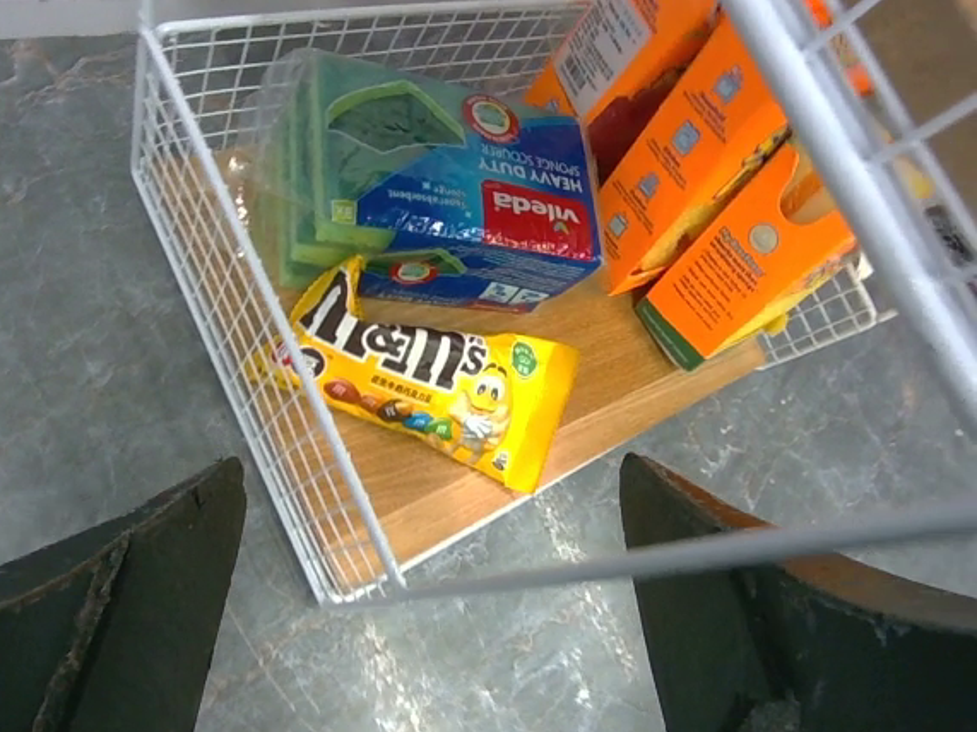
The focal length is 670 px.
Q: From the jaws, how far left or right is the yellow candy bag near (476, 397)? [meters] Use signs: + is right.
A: +0.018
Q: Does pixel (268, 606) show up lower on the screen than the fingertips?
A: yes
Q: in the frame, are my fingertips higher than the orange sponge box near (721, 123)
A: no
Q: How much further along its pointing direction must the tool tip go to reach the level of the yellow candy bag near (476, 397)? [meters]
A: 0.092
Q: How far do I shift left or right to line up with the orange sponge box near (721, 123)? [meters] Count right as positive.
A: +0.115
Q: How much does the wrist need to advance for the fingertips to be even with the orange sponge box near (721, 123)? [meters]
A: 0.171
